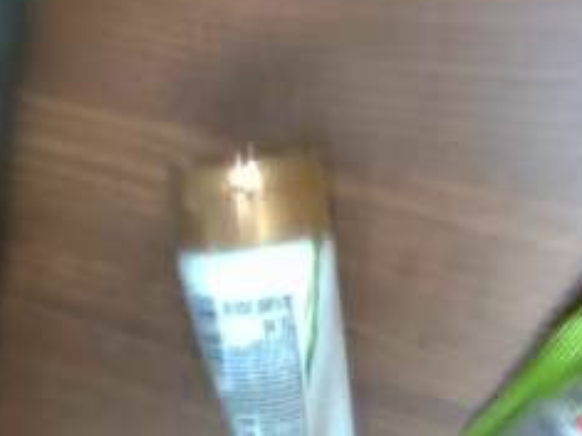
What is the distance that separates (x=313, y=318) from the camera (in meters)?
0.242

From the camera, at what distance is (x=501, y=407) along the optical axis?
0.877 ft

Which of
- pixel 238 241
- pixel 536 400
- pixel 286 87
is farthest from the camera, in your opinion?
pixel 286 87

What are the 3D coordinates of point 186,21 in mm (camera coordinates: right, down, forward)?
(-36, -67, 282)

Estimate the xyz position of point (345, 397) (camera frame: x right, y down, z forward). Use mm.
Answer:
(18, 61, 270)

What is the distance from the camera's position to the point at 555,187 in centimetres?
26.3

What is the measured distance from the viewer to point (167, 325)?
0.291 meters

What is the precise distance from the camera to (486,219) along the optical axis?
0.268 metres

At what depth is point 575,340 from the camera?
0.249 m

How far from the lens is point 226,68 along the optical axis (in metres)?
0.280

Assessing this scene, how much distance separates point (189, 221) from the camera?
241mm

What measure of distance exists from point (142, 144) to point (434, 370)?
0.424 ft

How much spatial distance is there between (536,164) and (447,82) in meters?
0.039

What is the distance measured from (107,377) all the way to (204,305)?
0.082 m

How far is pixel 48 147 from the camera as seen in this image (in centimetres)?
29.5

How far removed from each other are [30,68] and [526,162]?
0.578 feet

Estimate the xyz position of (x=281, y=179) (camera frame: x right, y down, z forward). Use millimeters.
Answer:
(-3, -11, 237)

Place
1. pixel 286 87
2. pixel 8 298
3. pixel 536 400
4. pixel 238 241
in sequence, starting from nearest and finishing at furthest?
pixel 238 241 < pixel 536 400 < pixel 286 87 < pixel 8 298

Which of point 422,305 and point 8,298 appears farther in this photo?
point 8,298

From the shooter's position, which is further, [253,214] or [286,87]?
[286,87]

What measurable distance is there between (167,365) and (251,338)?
0.233 feet

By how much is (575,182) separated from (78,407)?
0.196 m

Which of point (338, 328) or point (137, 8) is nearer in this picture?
point (338, 328)
